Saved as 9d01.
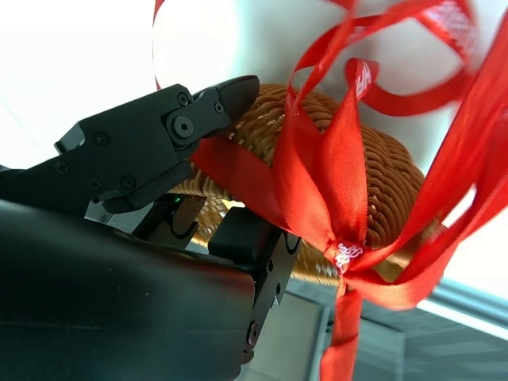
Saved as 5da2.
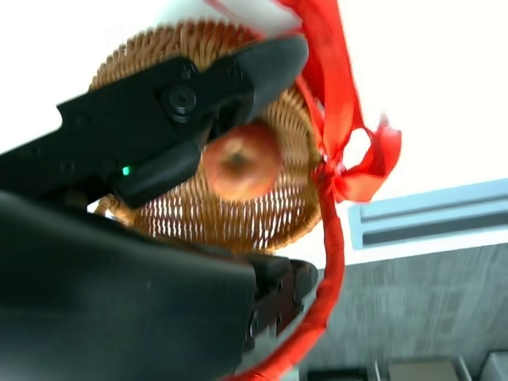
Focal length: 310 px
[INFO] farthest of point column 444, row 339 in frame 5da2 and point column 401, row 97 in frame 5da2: Point column 444, row 339 in frame 5da2.
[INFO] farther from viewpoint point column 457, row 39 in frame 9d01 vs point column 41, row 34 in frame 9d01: Point column 41, row 34 in frame 9d01.
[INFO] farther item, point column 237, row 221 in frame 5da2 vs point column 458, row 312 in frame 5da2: Point column 458, row 312 in frame 5da2.
